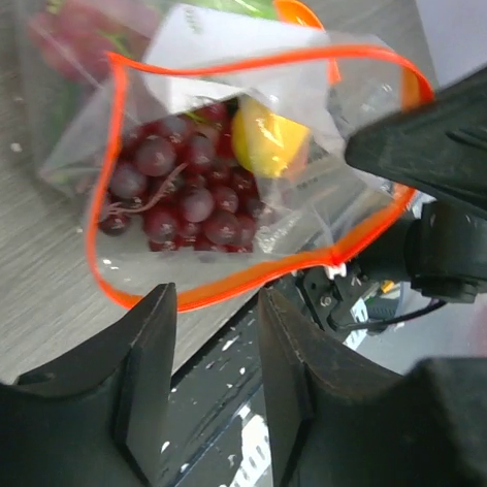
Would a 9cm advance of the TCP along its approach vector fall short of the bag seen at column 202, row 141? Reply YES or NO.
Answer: YES
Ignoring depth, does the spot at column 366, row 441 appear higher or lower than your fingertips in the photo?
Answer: lower
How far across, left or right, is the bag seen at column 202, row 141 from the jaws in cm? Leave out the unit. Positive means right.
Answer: -0.8
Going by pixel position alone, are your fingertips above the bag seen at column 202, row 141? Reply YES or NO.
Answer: NO
